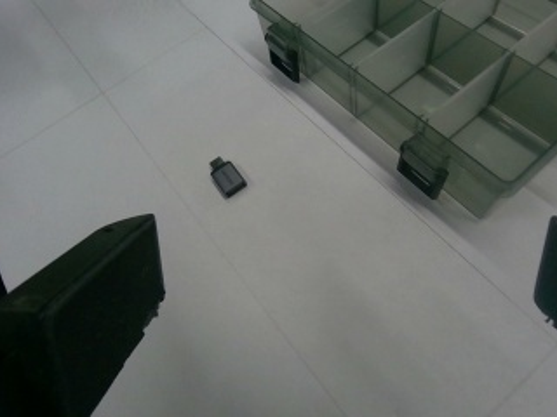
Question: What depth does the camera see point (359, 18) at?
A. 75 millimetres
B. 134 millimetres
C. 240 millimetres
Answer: C

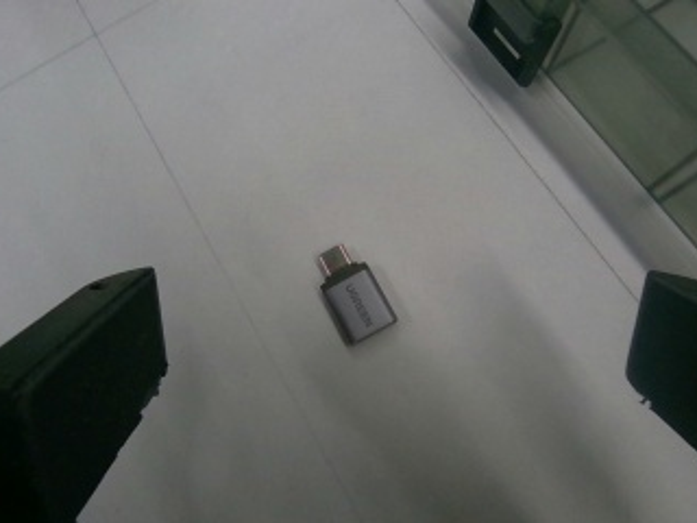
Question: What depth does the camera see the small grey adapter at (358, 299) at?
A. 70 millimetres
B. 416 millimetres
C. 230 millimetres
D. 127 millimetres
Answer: D

